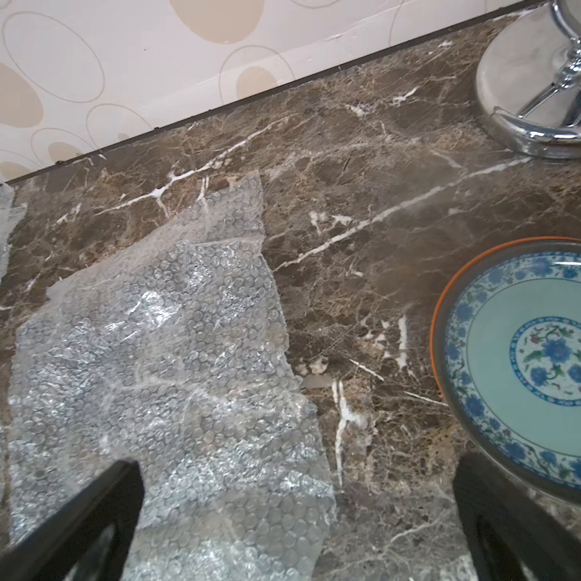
wrist image vertical delta from the gripper axis to the chrome round-based stand located at column 578, row 85 ... 107 millimetres up
the chrome round-based stand located at column 578, row 85 offset from the fingertips along pointing direction ... 242 millimetres
fingertips → the round grey-rimmed dinner plate located at column 578, row 372 ... 206 millimetres
the chrome round-based stand located at column 578, row 85 sideways correction ... 225 millimetres to the right
